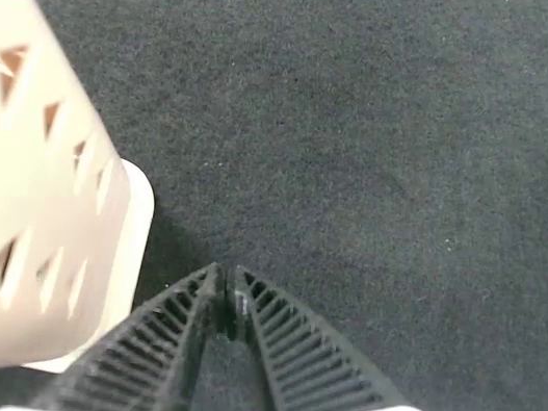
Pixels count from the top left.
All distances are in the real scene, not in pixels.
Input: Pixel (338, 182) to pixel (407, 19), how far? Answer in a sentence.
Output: A straight line from pixel (338, 182) to pixel (407, 19) would be 3.1 inches long.
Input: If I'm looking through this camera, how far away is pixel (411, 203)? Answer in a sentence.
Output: The estimated depth of pixel (411, 203) from the camera is 6.8 inches.
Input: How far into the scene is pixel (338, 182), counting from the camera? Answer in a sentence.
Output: Along the camera's viewing axis, pixel (338, 182) is 6.8 inches out.
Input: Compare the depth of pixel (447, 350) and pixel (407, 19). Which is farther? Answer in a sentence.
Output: Checking pixel (447, 350) against pixel (407, 19), the farther from the camera turns out to be pixel (407, 19).
